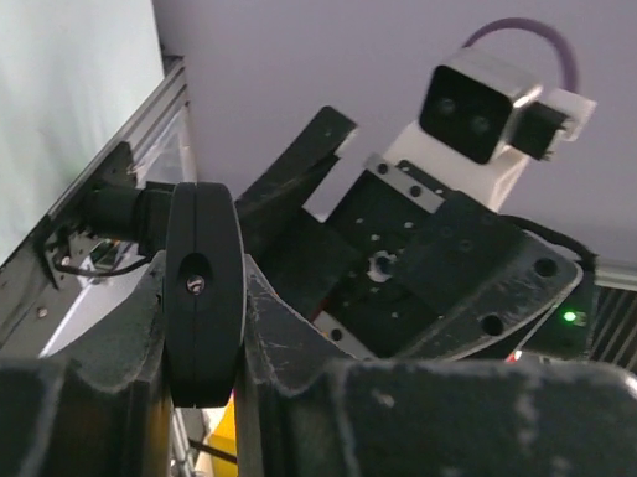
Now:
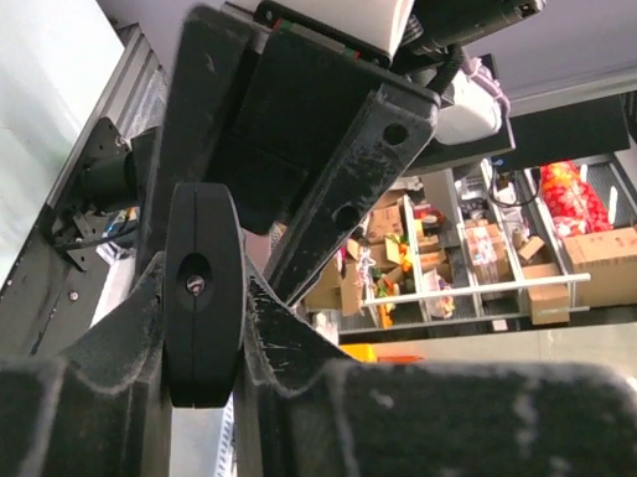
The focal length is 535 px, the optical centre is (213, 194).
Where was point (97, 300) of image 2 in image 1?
[60, 320]
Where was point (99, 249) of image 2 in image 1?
[79, 271]
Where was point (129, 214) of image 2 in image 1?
[113, 243]
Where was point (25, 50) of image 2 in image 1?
[80, 58]
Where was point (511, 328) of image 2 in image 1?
hidden
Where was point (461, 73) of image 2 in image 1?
hidden
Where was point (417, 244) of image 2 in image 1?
hidden
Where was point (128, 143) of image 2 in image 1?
[138, 174]
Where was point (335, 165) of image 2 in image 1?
moved
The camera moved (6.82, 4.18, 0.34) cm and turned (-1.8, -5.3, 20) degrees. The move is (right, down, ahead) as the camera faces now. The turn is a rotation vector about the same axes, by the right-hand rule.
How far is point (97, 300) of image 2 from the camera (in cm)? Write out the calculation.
Same point in image 1: (60, 320)
Lens distortion: small
Without the rotation = (60, 320) rotated by (1.8, 5.3, -20) degrees = (160, 336)
Disparity in x = 160 - 97 = 63 px
Pixels from centre = 160 - 213 = -53 px
Depth = (focal length · move right - pixels from centre · move ahead) / disparity = (535 · 6.82 - (-53) · 0.34) / 63 = (3648.7 - (-18.02)) / 63 = 3666.72 / 63 = 58.2 cm
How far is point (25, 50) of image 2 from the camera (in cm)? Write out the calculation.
Same point in image 1: (80, 58)
Lens distortion: small
Without the rotation = (80, 58) rotated by (1.8, 5.3, -20) degrees = (89, 88)
Disparity in x = 89 - 25 = 64 px
Pixels from centre = 89 - 213 = -124 px
Depth = (focal length · move right - pixels from centre · move ahead) / disparity = (535 · 6.82 - (-124) · 0.34) / 64 = (3648.7 - (-42.16)) / 64 = 3690.86 / 64 = 57.7 cm
